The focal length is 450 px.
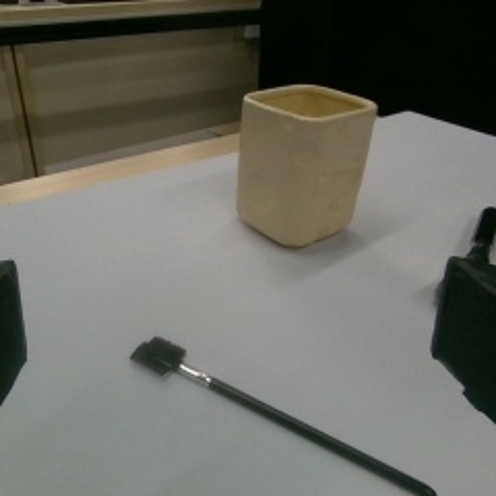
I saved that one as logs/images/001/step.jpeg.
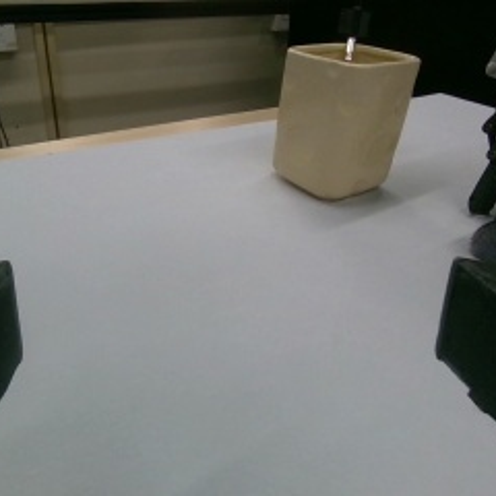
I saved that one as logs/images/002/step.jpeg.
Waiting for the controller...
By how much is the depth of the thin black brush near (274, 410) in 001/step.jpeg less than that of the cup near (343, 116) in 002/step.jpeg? 94mm
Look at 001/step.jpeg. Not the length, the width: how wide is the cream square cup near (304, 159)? approx. 97mm
